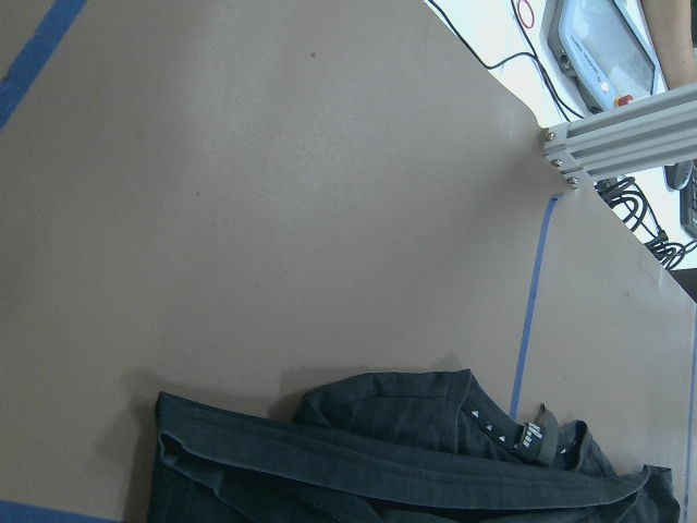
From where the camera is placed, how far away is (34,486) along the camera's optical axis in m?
0.207

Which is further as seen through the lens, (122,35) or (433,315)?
(433,315)

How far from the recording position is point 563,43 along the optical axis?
72.7 cm

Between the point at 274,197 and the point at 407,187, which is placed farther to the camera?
the point at 407,187

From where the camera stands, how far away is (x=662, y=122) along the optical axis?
407 mm

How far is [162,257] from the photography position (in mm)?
250

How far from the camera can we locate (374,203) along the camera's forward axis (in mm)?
344

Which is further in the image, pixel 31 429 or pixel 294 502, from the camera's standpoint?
pixel 294 502

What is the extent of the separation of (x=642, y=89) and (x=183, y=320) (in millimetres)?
918

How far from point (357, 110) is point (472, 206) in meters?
0.131

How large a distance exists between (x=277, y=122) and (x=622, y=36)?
80.8cm

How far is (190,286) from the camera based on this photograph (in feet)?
0.844

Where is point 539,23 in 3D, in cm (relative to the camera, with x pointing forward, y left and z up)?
(73.2, -27.6, 34.9)

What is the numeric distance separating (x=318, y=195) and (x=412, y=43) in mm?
159

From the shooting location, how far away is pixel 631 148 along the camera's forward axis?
441mm

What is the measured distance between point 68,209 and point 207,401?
11.3 cm

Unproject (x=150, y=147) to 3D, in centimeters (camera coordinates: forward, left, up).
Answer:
(25.2, 9.8, 5.8)

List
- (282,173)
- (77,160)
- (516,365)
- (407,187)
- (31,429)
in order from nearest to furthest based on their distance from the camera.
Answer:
1. (31,429)
2. (77,160)
3. (282,173)
4. (407,187)
5. (516,365)

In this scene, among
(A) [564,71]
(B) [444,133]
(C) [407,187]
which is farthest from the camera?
(A) [564,71]

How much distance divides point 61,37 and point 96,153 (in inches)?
2.12

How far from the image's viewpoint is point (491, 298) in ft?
1.372

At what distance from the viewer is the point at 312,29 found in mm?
325

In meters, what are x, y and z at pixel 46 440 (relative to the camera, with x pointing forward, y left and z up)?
(0.211, 0.127, -0.074)
